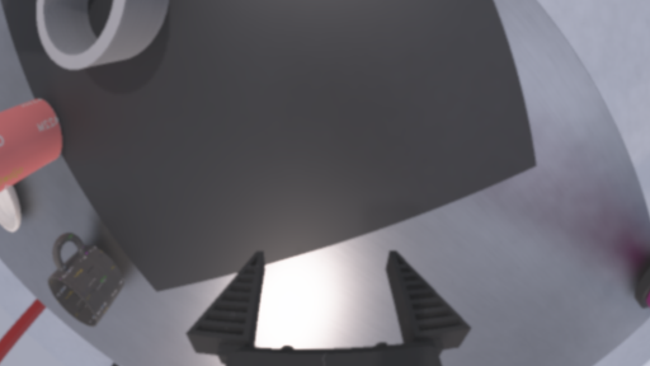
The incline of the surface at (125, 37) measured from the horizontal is 90 degrees.
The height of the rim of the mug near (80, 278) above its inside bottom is 0.062 metres.
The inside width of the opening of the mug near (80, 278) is 0.073 metres.
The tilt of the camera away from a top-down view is 27 degrees.
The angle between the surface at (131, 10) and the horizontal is 90 degrees.
